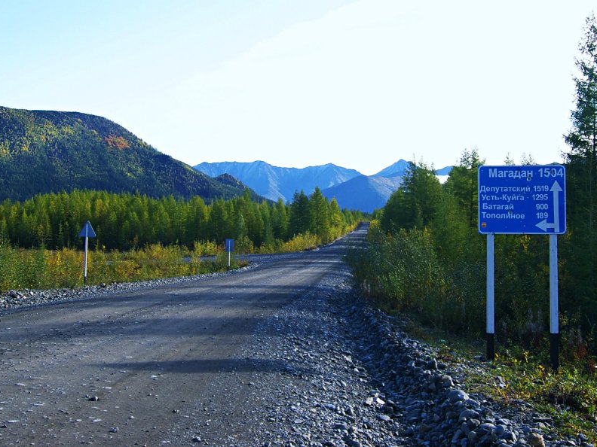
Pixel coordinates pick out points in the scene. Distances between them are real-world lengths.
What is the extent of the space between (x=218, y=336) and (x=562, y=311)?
8.47 meters

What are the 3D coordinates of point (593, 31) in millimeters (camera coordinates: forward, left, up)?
(18461, -11414, 7454)

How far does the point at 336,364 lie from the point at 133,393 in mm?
3481

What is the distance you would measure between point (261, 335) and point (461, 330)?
184 inches

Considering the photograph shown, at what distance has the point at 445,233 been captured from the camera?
2293cm

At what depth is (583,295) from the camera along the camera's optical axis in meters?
11.4

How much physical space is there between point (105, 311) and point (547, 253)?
37.4 feet

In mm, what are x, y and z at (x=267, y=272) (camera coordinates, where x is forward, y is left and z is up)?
(25558, 1675, -2656)

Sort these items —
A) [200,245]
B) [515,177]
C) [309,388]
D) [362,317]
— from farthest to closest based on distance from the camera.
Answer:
[200,245] > [362,317] > [515,177] > [309,388]

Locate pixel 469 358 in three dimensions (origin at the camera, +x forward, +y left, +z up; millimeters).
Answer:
(7972, -2883, -2279)

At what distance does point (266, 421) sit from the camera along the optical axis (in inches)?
194

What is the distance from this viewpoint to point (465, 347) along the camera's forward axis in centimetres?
905

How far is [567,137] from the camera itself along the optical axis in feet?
66.0

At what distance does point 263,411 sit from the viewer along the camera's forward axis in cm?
522

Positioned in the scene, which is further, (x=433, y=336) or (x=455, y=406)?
(x=433, y=336)

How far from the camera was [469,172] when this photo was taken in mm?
32600

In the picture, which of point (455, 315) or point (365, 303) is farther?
point (365, 303)

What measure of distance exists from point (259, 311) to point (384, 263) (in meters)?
4.73

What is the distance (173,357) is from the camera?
23.7 ft

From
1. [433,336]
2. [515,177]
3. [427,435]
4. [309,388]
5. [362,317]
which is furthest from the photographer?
[362,317]

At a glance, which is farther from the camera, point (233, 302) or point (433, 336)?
point (233, 302)

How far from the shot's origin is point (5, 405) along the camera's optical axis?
4.74 metres

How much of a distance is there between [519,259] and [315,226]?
59.2m
